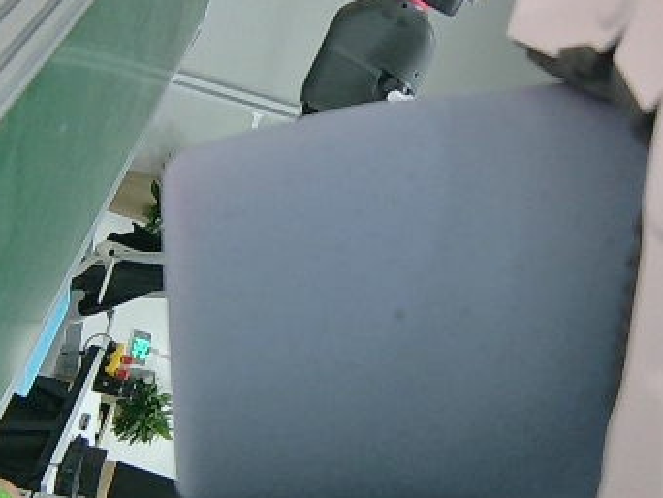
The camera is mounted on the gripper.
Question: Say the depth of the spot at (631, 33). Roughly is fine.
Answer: Estimated at 10 cm.

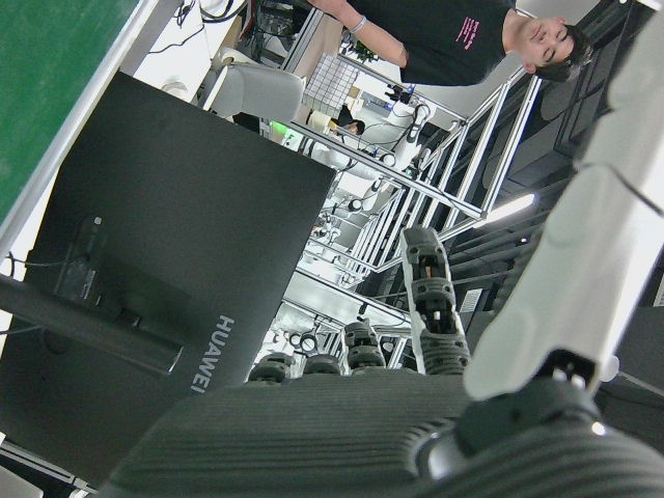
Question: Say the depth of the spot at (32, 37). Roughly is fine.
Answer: Estimated at 19 cm.

